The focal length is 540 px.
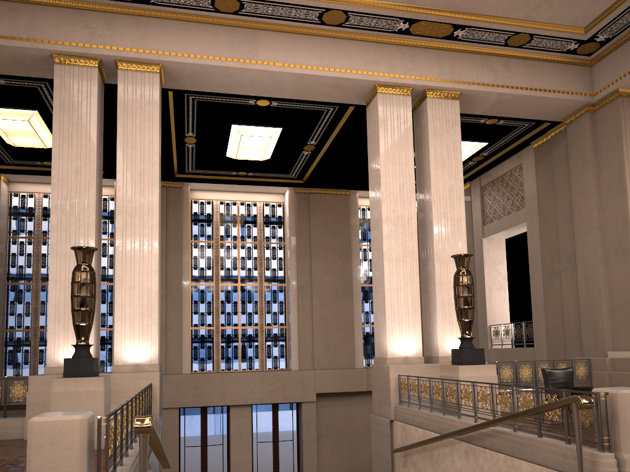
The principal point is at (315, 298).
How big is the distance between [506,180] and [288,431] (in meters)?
9.56

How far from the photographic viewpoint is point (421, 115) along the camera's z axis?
36.1 ft

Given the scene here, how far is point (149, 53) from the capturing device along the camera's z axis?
30.8 feet

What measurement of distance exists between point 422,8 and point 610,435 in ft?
26.4

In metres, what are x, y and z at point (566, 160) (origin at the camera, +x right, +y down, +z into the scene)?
(5.76, -3.15, 12.42)

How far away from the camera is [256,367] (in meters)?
16.7

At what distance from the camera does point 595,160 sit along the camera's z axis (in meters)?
11.5

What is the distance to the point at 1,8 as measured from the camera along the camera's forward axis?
29.3ft

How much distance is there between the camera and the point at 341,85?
1047cm

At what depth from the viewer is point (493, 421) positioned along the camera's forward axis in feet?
19.7

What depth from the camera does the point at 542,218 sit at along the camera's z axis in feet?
43.7

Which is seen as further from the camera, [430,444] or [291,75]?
[291,75]

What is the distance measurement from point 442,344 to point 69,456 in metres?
7.67

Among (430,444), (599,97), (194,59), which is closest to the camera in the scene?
(430,444)

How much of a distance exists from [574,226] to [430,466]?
6925 mm

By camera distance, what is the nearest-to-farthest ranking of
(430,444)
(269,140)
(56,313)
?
1. (430,444)
2. (56,313)
3. (269,140)

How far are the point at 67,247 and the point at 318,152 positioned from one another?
7.54 m

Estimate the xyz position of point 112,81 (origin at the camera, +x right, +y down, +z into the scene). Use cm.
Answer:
(-378, -405, 1012)

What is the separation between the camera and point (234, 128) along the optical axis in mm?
12502

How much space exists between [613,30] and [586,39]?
0.47 metres

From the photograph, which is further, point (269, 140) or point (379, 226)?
point (269, 140)

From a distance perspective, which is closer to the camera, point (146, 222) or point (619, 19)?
point (146, 222)

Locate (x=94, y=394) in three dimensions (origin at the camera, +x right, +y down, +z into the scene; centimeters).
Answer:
(-297, 130, 730)
